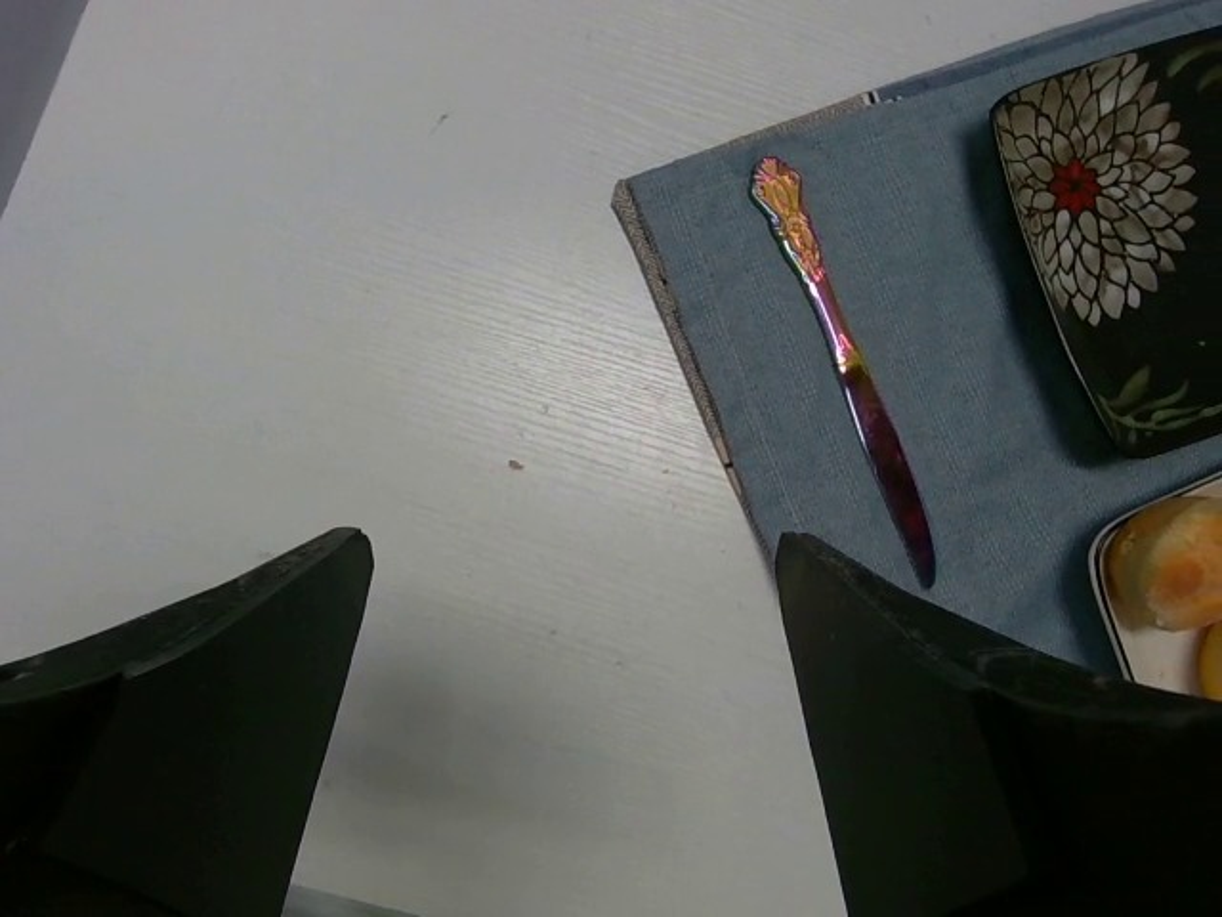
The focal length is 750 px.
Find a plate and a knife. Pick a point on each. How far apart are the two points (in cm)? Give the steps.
Plate: at (1110, 144), depth ≈ 38.5 cm
Knife: at (774, 180), depth ≈ 37.2 cm
Gap in the image plane ≈ 18.1 cm
Depth gap = 38.5 - 37.2 = 1.3 cm
Total distance = √(gap in the image plane² + depth gap²) = √(18.1² + 1.3²) = 18.1 cm
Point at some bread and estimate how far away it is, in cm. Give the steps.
Pixel: (1165, 554)
Edges: (1162, 501), (1162, 627)
Span in the image = 627 - 501 = 126 px
Actual span ≈ 5.7 cm
Distance from the camera = focal length × actual span / span in the image = 750 × 5.7 / 126 = 33.9 cm
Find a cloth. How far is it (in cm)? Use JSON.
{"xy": [1020, 472], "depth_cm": 37.6}
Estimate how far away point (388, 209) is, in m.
0.35
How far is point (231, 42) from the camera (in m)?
0.35
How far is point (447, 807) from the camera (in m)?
0.34
